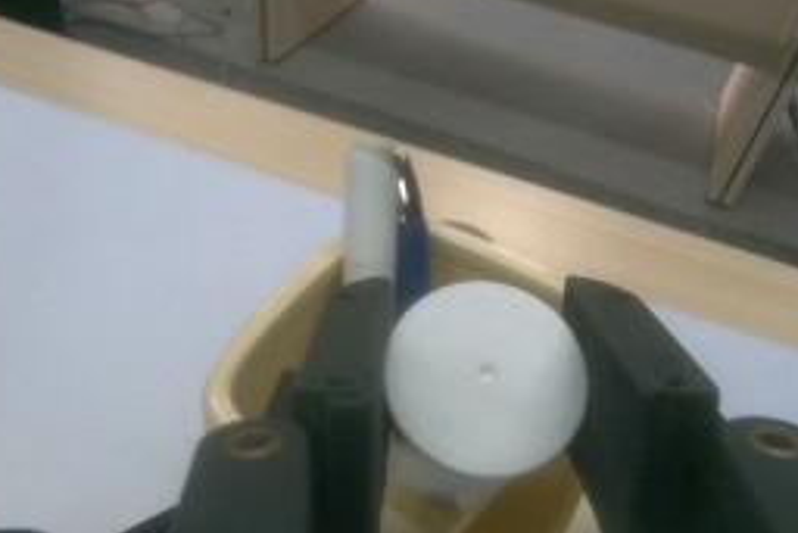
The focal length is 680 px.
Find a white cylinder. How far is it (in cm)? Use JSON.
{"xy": [484, 366], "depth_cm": 9.0}
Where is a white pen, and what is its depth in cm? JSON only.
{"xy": [372, 207], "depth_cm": 14.6}
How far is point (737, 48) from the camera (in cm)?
138.4
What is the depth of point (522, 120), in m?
1.742
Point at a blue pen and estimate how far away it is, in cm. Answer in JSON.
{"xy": [416, 247], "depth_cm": 16.0}
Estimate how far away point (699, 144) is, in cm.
176.6
